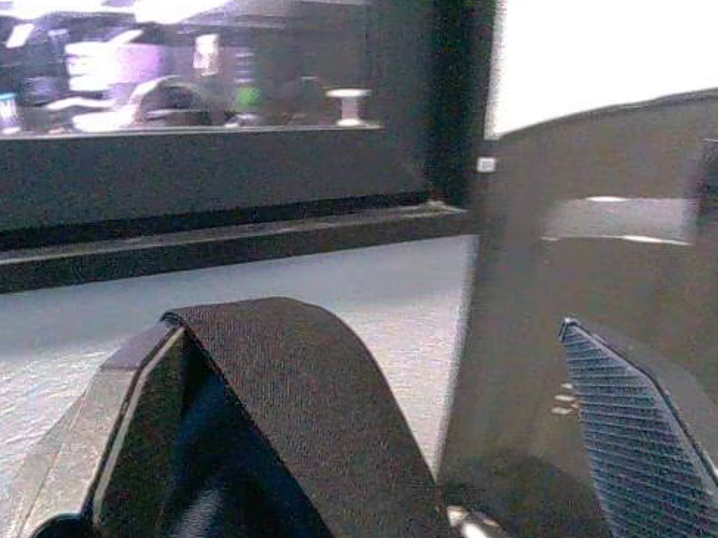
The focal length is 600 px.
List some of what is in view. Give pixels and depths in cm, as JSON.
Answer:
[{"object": "black strap", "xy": [302, 428], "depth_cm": 10.9}]

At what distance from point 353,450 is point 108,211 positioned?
0.322m

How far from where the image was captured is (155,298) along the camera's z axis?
372 millimetres

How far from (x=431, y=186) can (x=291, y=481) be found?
18.08 inches

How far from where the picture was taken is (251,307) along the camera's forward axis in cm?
11.9

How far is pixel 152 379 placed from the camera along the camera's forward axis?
0.278ft

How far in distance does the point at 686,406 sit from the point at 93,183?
367 millimetres

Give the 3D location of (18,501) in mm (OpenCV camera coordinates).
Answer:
(-38, 26, 65)

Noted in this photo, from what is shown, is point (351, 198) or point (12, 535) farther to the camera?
point (351, 198)

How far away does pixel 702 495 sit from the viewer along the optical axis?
0.243 ft

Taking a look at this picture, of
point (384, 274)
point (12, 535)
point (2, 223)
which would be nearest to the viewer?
point (12, 535)

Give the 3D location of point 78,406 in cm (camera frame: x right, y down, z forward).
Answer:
(-3.7, 1.8, 7.7)

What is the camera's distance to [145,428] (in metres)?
0.081

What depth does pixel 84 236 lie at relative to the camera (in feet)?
1.252

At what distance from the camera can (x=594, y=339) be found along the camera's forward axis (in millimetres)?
105

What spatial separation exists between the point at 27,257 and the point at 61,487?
32.6 centimetres

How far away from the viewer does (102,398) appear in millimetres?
78

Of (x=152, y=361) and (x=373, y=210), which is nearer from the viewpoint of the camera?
(x=152, y=361)
